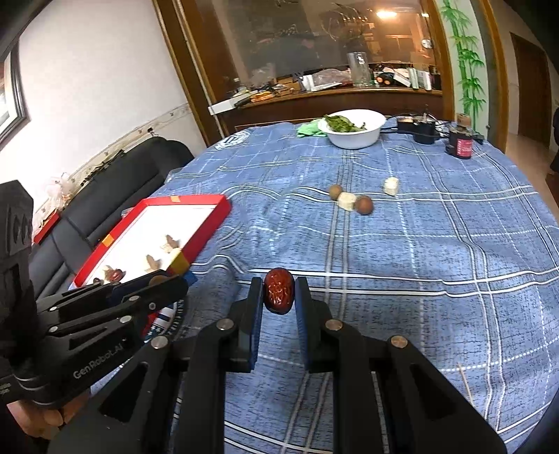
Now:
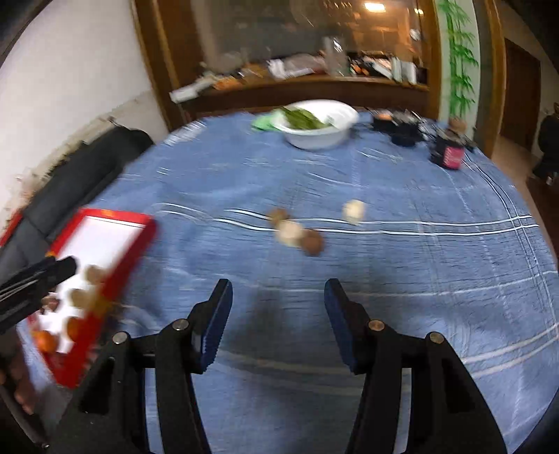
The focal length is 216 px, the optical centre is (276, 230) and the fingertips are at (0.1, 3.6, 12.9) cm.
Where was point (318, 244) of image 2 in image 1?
[369, 207]
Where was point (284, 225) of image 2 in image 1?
[342, 195]
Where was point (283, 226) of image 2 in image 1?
[342, 196]
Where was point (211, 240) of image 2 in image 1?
[286, 208]
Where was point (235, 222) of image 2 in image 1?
[304, 196]
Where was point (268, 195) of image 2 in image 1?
[326, 178]
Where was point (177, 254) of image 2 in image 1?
[261, 218]
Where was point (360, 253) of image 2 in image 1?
[399, 212]
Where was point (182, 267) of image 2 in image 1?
[267, 226]
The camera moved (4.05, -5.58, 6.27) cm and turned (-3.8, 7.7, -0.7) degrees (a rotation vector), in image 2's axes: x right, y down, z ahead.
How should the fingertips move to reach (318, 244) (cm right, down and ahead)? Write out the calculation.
In image 1: (369, 207)
Lens distortion: too large to triangulate
Depth ≈ 17.7 cm
Right of the camera = (x - centre x) × depth / focal length = (318 - 276) × 17.7 / 216 = 3.4 cm
Down from the camera = (y - centre y) × depth / focal length = (244 - 230) × 17.7 / 216 = 1.1 cm
From the fingertips = (right, down, depth) - fingertips = (3.4, 1.1, 17.7) - (0.1, 3.6, 12.9) = (3.3, -2.5, 4.8) cm
Between the fingers? no
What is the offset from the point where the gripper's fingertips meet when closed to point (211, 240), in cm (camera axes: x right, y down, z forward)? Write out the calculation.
In image 1: (286, 208)
Lens distortion: small
Corrected for the turn = (286, 208) rotated by (3.8, -7.7, 0.7) degrees = (257, 193)
Disparity in y = 193 - 240 = -47 px
Pixels from centre = 193 - 230 = -37 px
Depth = (focal length × move down - pixels from centre × move ahead) / disparity = (216 × (-5.58) - (-37) × 6.27) / (-47) = (-1205.28 - (-231.99)) / (-47) = -973.29 / (-47) = 20.7 cm
Right of the camera ≈ -6.6 cm
Down from the camera ≈ 1.0 cm
From the fingertips = (right, down, depth) - fingertips = (-6.6, 1.0, 20.7) - (0.1, 3.6, 12.9) = (-6.7, -2.6, 7.8) cm
Between the fingers? no
